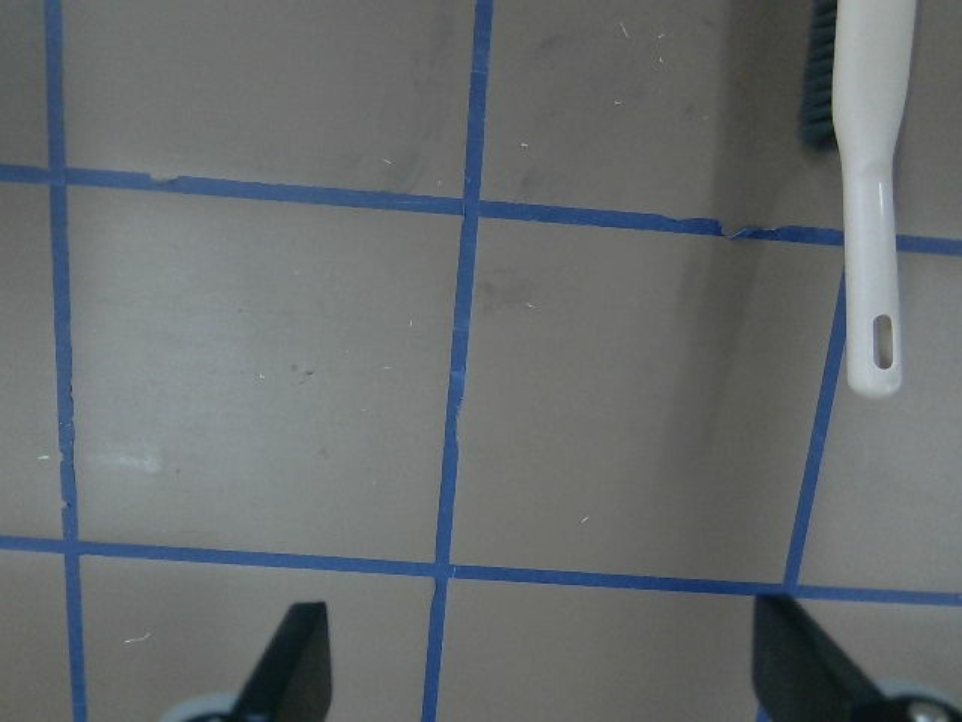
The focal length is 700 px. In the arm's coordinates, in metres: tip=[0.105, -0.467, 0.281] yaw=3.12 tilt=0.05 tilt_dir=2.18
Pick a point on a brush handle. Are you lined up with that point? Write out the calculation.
Brush handle: at (874, 29)
Where the gripper would land: (492, 389)
Gap right in the image ≈ 0.196 m
Gap up in the image ≈ 0.193 m
Image right, in the arm's axes = (cos(yaw), sin(yaw)) = (cos(3.12), sin(3.12)) = (-1.000, 0.022)
Image up, in the arm's axes = (-sin(yaw), cos(yaw)) = (-0.022, -1.000)
Move = gap right × image right + gap up × image up = 0.196 × (-1.000, 0.022) + 0.193 × (-0.022, -1.000) = (-0.200, -0.189) m
Goal = tip + move = (0.105, -0.467) + (-0.200, -0.189) = (-0.095, -0.656) m
Length of the move = √((-0.200)² + (-0.189)²) = 0.275 m
Lined up (within 0.02 m)? 0.275 ≥ 0.02, so no
